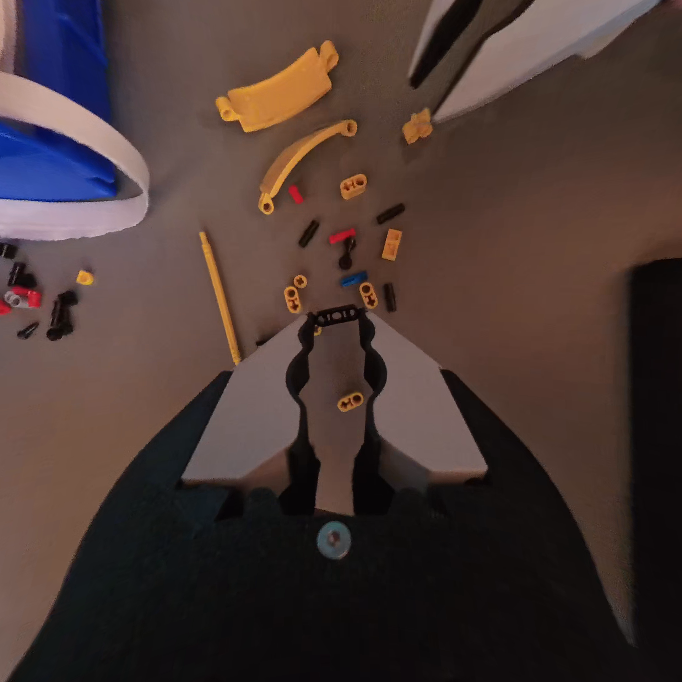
Q: So how far away from us is the spot at pixel [239, 175] in this picture? In cm, please.
A: roughly 17.1 cm
Q: Find out if the spot at pixel [94, 174] is farther than 30 cm from the camera
A: no
Q: Along the viewing direction, how far away is the spot at pixel [385, 9]? In cm, please.
A: roughly 16.5 cm
Q: Depth of the spot at pixel [503, 234] from the viewer? In cm, please.
A: roughly 16.4 cm
